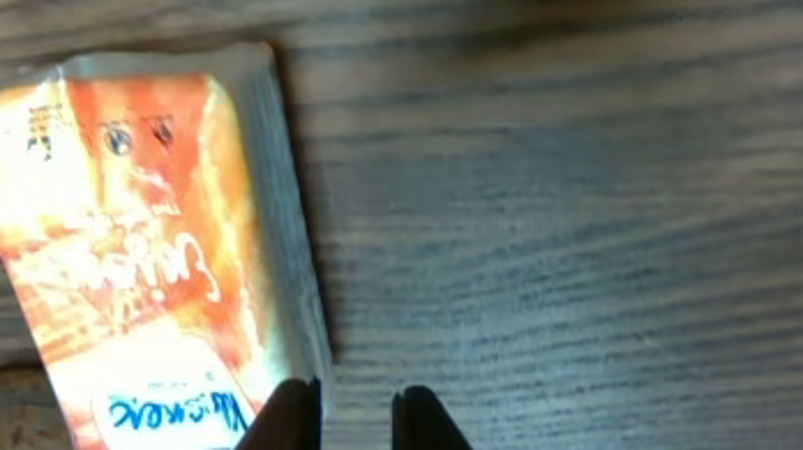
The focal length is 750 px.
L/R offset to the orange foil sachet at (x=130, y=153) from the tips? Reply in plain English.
For the orange foil sachet at (x=130, y=153): 1.5 inches left.

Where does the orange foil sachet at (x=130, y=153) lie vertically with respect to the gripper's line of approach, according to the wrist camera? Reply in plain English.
Move 0.8 inches up.

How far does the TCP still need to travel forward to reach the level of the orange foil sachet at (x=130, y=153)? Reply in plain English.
Roughly 1.4 inches ahead of the tips.

